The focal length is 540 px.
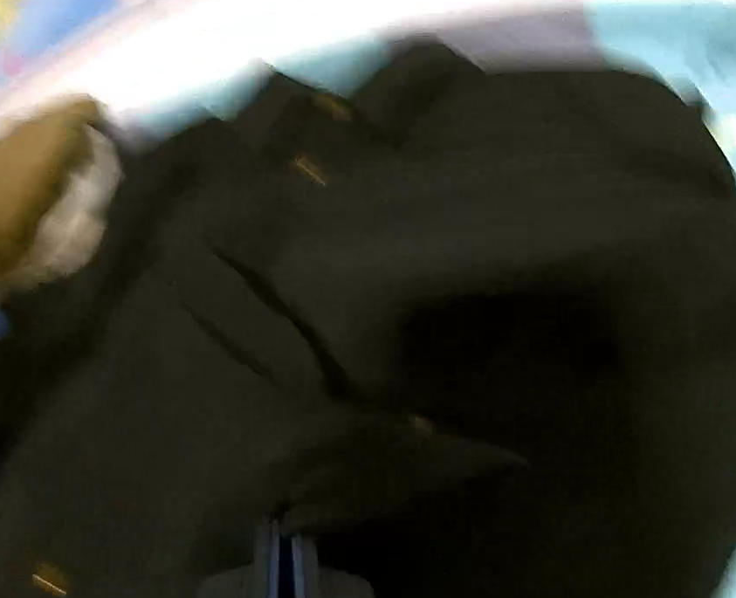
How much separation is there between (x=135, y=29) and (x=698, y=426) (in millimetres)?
508

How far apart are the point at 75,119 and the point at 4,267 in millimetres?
183

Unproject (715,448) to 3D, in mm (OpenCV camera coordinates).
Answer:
(114, 40, 142)

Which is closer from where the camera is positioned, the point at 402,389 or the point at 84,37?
the point at 402,389

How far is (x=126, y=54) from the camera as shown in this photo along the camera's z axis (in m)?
0.443

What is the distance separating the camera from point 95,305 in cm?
28.5

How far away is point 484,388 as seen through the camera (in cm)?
17.8

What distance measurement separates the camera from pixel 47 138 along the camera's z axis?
423mm

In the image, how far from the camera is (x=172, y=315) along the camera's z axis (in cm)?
25.4

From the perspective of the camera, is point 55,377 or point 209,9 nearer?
point 55,377

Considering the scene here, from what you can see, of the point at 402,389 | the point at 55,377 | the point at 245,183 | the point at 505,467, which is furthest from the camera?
the point at 245,183

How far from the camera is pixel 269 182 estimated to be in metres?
0.313

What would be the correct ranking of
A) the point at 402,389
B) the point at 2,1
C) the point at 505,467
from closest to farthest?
the point at 505,467 < the point at 402,389 < the point at 2,1

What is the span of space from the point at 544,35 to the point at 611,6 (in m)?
0.061

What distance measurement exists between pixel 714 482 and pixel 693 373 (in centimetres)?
3.8

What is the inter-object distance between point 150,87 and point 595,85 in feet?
1.313

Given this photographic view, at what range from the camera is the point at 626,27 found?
331 mm

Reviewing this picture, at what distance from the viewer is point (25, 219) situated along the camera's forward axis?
14.52 inches

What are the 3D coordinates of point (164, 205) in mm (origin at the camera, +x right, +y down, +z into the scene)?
(-133, -67, 340)

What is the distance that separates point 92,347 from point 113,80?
0.335m

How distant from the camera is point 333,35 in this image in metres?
0.407

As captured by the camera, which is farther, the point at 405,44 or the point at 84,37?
the point at 84,37

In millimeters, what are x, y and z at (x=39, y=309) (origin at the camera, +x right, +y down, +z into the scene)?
(-206, -1, 296)
